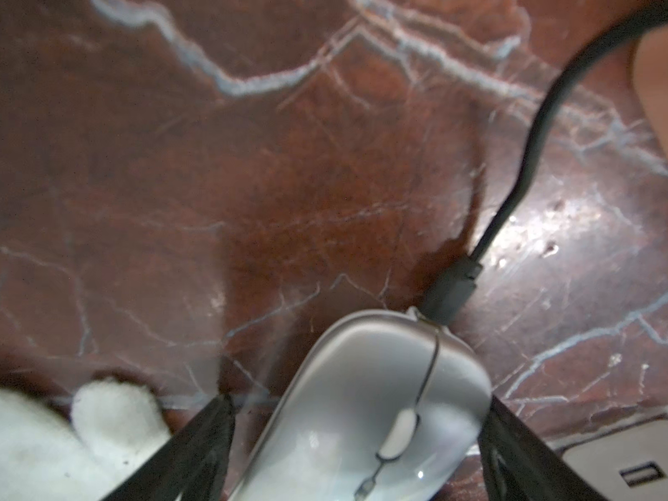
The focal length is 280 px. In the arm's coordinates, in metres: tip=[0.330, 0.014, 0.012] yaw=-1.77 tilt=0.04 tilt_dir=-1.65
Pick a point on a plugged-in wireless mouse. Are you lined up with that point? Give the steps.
Plugged-in wireless mouse: at (373, 428)
Where the gripper would land: (353, 408)
Gap right in the image ≈ 0.004 m
Gap up in the image ≈ 0.018 m, after correcting for the viewing angle (in raw pixels, the point is below the landing spot)
Image right, in the arm's axes = (cos(yaw), sin(yaw)) = (cos(-1.77), sin(-1.77)) = (-0.198, -0.980)
Image up, in the arm's axes = (-sin(yaw), cos(yaw)) = (0.980, -0.198)
Move = gap right × image right + gap up × image up = 0.004 × (-0.198, -0.980) + 0.018 × (0.980, -0.198) = (0.017, -0.007) m
Goal = tip + move = (0.330, 0.014) + (0.017, -0.007) = (0.347, 0.007) m
Length of the move = √(0.017² + (-0.007)²) = 0.018 m
Lined up (within 0.02 m)? 0.018 < 0.02, so yes
